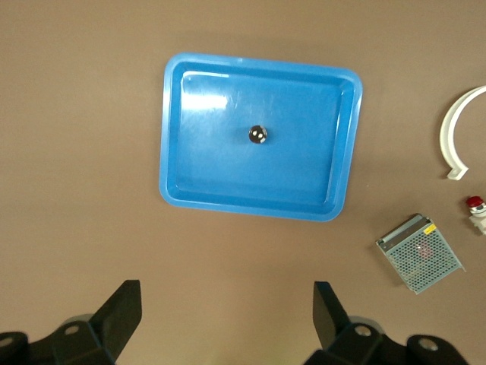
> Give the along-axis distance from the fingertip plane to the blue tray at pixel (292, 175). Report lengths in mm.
391 mm
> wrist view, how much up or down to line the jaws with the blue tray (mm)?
up 48 mm
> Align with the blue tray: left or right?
right
